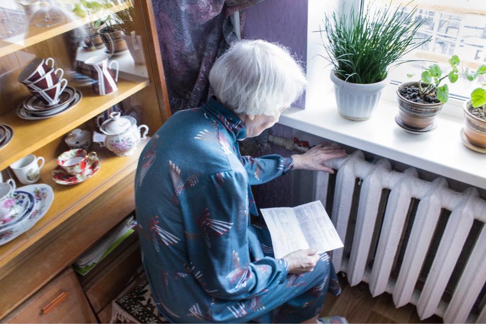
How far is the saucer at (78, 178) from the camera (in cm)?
139.4
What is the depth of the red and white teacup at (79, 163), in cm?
141.4
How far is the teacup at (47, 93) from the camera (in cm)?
126.5
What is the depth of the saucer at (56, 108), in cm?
125.8
